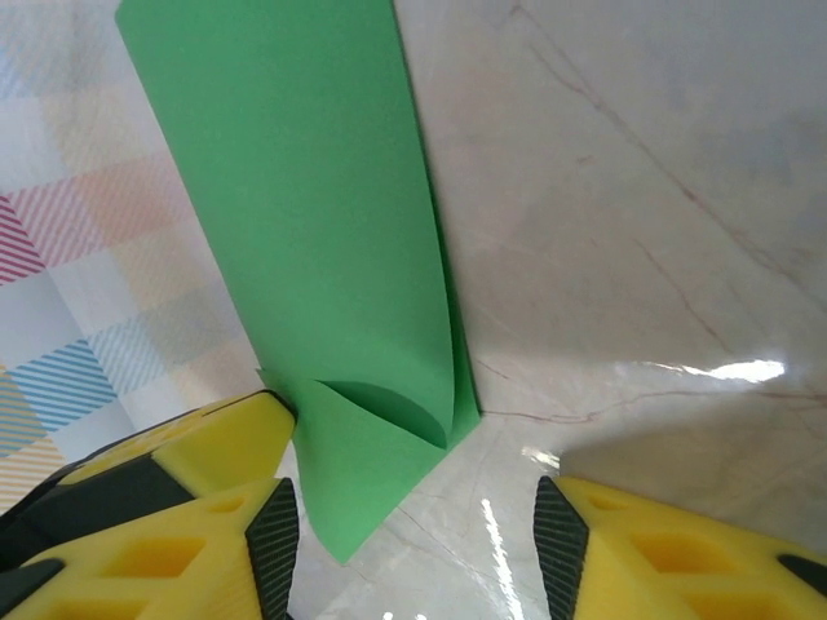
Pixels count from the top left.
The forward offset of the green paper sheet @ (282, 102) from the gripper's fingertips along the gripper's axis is 0.039 m.
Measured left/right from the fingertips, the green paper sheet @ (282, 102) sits 0.026 m left.
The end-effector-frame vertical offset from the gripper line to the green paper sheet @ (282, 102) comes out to 0.065 m up.
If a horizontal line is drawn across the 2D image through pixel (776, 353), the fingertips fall below it.
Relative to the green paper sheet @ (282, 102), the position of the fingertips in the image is lower.
